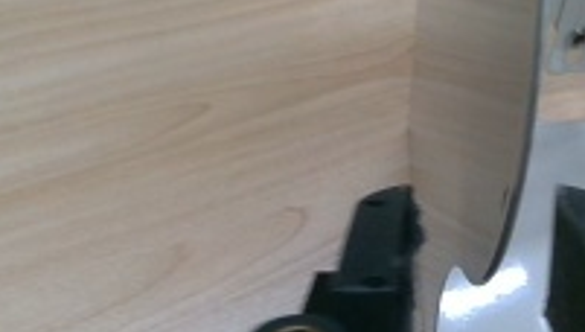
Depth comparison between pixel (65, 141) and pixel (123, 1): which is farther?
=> pixel (123, 1)
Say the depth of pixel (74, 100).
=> That's 27.0 centimetres.
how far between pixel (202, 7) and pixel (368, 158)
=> I get 11.4 centimetres.
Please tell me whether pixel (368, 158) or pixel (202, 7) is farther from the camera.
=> I'd go with pixel (202, 7).
